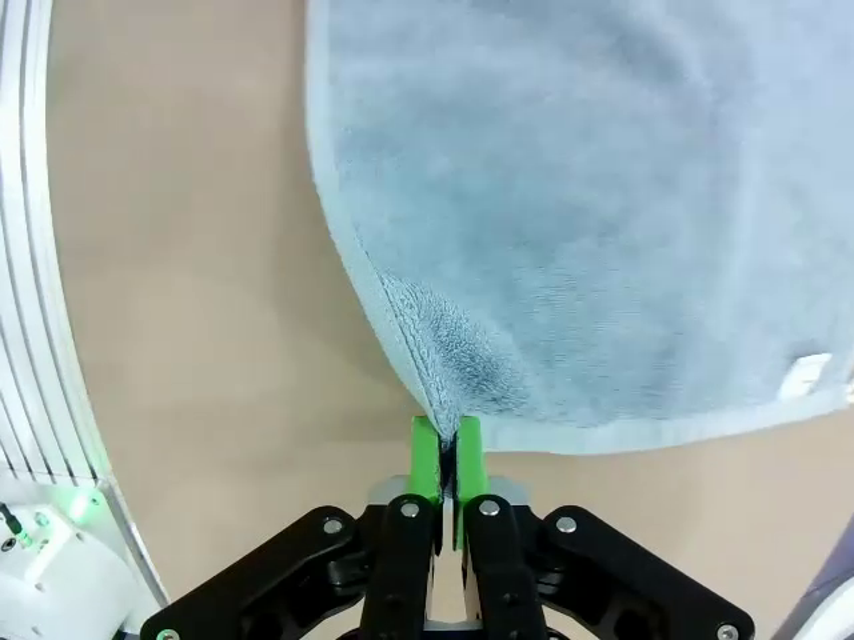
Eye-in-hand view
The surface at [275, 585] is 11.8 cm above the table.
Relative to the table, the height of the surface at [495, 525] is 10.7 cm.
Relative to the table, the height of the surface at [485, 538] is 11.0 cm.
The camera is 18.0 cm above the table.
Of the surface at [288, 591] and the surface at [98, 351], the surface at [98, 351] is lower.
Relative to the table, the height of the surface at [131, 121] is 0.0 cm.
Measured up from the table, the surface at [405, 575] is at 11.8 cm.
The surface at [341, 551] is 10.8 cm above the table.
